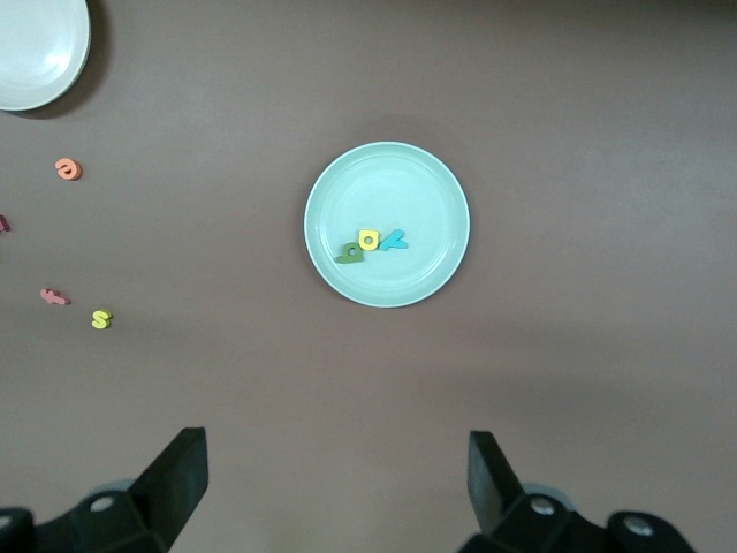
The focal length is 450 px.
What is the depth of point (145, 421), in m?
0.617
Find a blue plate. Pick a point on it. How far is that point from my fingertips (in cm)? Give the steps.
Where the fingertips would meet: at (342, 440), depth ≈ 16.4 cm
Blue plate: at (385, 187), depth ≈ 54.6 cm
Forward = object depth - fingertip depth = 54.6 - 16.4 = 38.2 cm
Right of the fingertips ≈ 2.8 cm
Down from the fingertips ≈ -17.1 cm
Straight-line distance = sqrt(forward^2 + right^2 + down^2) = sqrt(38.2^2 + 2.8^2 + (-17.1)^2) = 41.9 cm
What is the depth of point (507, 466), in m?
0.124
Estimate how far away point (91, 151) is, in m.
0.554
